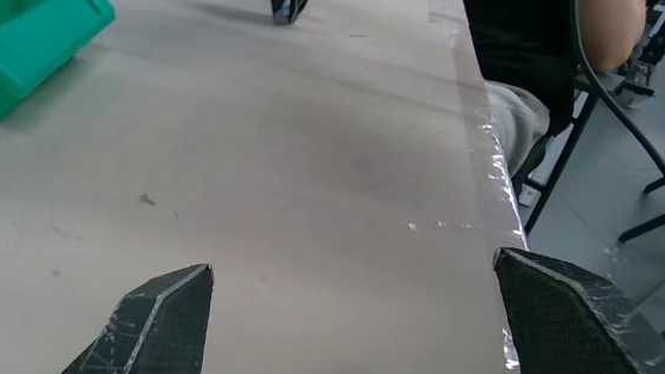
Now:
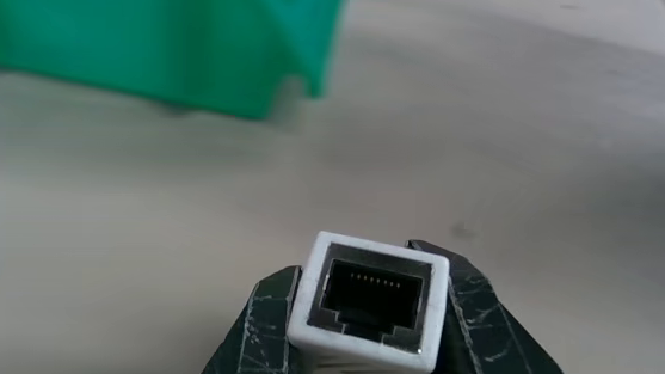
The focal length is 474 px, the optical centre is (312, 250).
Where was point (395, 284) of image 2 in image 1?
out of view
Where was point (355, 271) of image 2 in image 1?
moved
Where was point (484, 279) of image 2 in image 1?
on the gripper
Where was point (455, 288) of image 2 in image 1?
on the gripper
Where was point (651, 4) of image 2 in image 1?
[438, 37]
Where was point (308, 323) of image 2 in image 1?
moved
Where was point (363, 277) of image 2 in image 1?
moved
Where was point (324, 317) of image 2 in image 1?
on the gripper
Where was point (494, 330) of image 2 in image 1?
on the gripper
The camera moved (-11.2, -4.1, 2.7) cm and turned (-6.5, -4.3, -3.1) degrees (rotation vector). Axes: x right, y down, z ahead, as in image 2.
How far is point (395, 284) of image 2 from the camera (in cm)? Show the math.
Match in image 1: out of view, so can't triangulate
Depth ≈ 7.6 cm
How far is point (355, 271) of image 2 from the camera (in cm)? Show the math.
Match in image 1: it moved, so can't triangulate
Depth ≈ 7.7 cm
